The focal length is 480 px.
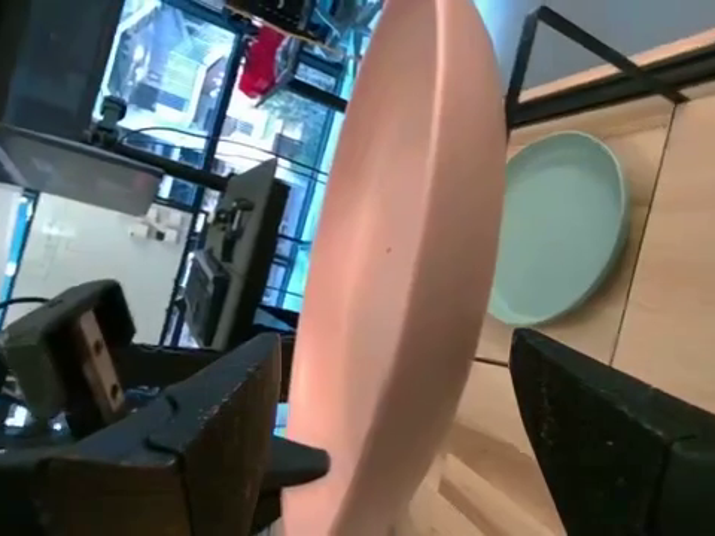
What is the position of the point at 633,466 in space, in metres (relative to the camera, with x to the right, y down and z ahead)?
(0.038, 0.027, 0.066)

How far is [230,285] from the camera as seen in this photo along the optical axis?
105.3cm

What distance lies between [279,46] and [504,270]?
2320 mm

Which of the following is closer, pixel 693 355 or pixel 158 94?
pixel 693 355

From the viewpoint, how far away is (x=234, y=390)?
0.075m

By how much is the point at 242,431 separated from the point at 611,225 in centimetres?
40.5

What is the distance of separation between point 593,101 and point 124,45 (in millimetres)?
3493

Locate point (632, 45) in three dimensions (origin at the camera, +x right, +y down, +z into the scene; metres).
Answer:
(0.257, -0.209, 0.454)

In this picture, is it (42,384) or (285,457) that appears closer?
(42,384)

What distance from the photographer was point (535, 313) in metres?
0.453

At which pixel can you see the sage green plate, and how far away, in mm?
[557,224], 462 mm

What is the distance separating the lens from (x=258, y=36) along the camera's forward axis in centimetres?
258.3

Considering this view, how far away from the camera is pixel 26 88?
2967mm

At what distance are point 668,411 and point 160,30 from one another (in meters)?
3.815

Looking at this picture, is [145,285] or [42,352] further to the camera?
[145,285]

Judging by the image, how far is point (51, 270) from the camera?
293.5 cm

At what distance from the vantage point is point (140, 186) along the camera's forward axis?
1.017 metres

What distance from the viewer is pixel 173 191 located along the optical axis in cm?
321.4
